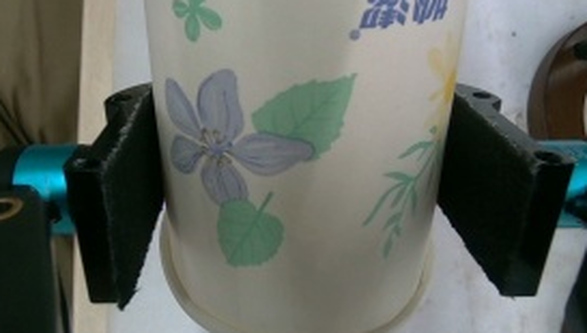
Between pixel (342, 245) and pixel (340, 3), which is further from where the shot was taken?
pixel (342, 245)

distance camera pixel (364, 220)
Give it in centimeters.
8.6

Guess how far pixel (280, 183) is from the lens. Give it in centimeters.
8.1

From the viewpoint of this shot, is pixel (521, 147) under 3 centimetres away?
No.

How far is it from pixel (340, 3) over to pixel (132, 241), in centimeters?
5.4

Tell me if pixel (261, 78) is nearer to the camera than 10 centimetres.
Yes.

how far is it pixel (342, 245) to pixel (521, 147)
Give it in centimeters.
3.4

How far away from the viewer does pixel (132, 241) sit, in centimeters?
8.3

